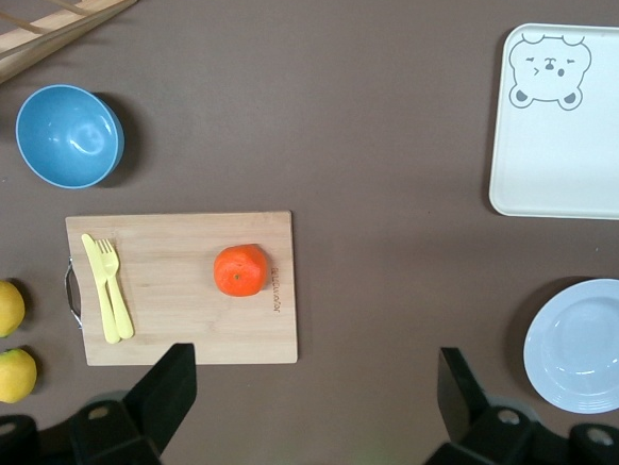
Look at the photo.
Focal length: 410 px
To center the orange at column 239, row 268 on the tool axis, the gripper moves 5.1 inches left and 1.8 inches down.
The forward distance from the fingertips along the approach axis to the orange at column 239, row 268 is 15.2 inches.
